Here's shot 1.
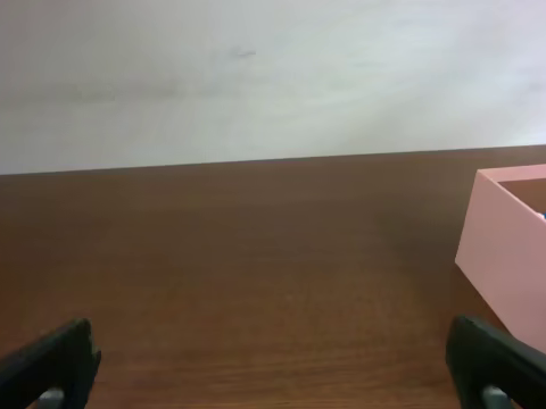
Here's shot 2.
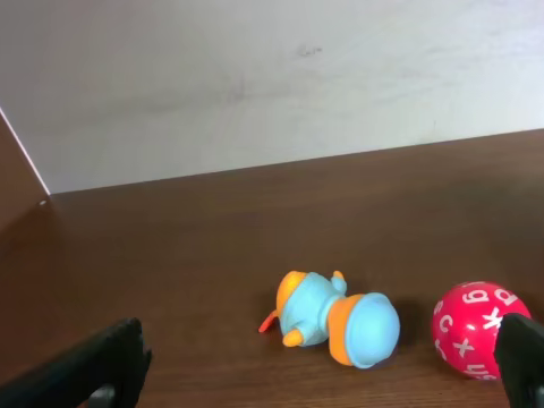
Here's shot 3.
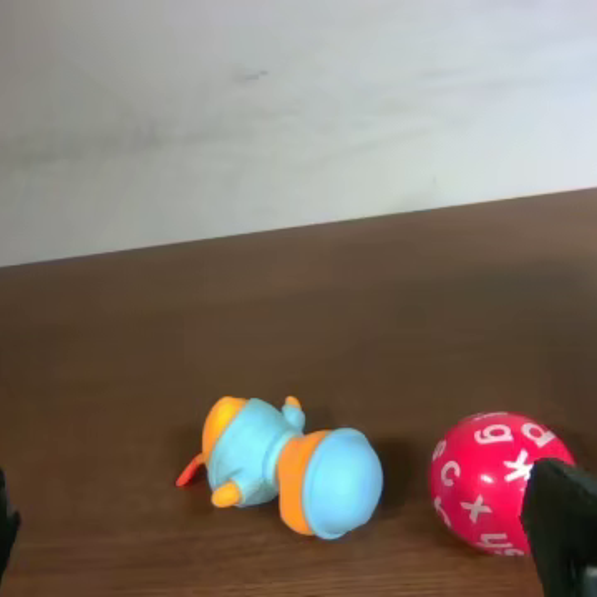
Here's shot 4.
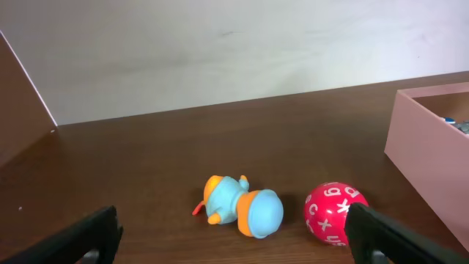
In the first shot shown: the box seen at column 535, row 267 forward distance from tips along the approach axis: 14.9 cm
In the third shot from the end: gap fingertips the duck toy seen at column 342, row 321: 17.4 cm
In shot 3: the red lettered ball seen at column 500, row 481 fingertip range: 16.9 cm
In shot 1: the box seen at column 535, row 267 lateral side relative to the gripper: right
